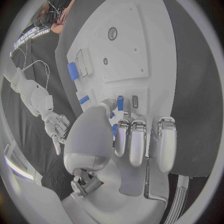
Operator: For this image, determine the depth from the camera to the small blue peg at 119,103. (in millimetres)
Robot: About 136 millimetres.
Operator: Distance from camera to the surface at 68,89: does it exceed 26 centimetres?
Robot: Yep.
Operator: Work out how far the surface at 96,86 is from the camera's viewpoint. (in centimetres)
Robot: About 19.4 centimetres.
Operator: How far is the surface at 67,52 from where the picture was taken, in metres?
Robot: About 0.206 metres.
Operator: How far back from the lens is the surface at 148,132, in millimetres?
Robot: About 153 millimetres.
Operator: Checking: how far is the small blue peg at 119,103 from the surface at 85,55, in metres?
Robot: About 0.153 metres.
